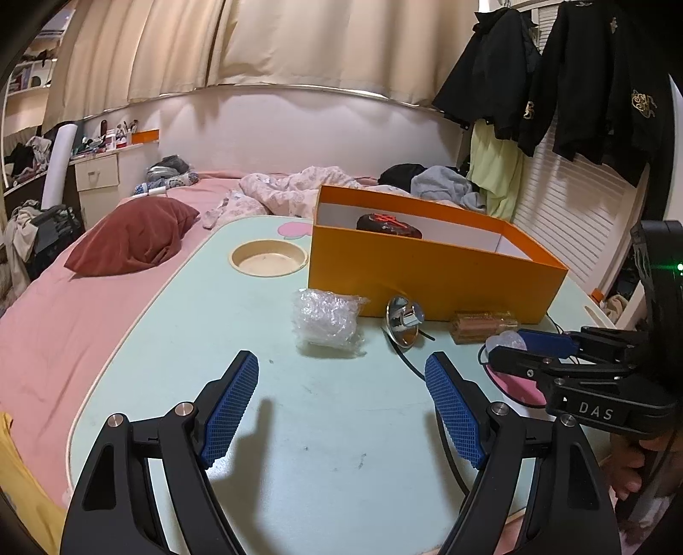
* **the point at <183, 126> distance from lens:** 1137 millimetres
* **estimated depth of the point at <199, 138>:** 1204 millimetres
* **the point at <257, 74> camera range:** 1034 millimetres
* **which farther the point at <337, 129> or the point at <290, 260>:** the point at <337, 129>
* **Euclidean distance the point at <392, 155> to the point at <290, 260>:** 1377 millimetres
